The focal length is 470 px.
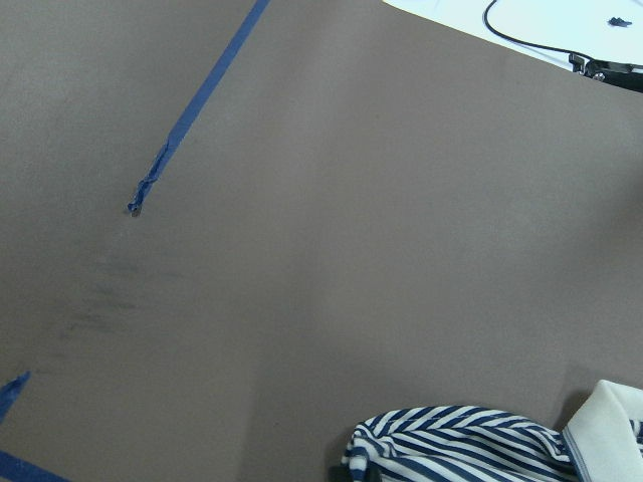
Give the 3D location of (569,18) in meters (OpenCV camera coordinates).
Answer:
(0.303, -0.276, 0.569)

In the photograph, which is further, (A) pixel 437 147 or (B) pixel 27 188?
(A) pixel 437 147

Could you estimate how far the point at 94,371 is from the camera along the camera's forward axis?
0.250m

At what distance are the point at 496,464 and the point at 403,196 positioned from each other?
0.558 ft

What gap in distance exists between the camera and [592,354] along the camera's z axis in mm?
287

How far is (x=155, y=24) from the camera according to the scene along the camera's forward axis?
0.355 meters

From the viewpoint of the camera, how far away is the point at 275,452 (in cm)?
24.4

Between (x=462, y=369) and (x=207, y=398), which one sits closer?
(x=207, y=398)

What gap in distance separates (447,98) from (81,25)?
28.0 centimetres

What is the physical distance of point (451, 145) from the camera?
0.340 metres

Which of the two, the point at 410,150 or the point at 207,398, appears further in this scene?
the point at 410,150

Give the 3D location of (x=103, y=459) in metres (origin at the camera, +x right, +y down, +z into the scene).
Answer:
(-0.109, 0.108, 0.234)

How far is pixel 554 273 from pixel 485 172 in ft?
0.275

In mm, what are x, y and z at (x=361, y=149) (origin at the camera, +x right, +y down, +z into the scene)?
(28, -67, 329)

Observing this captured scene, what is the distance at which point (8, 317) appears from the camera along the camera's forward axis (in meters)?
0.256

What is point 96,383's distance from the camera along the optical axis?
248 millimetres

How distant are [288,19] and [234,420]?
0.985 feet

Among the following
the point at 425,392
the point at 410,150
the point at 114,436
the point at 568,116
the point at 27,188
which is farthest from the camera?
the point at 568,116

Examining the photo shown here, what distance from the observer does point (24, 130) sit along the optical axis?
305mm

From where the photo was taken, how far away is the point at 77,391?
245 millimetres

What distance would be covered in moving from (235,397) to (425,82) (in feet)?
0.874

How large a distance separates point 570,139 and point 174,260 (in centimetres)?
30.2

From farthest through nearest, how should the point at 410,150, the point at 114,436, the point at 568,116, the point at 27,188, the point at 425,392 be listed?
the point at 568,116 → the point at 410,150 → the point at 27,188 → the point at 425,392 → the point at 114,436
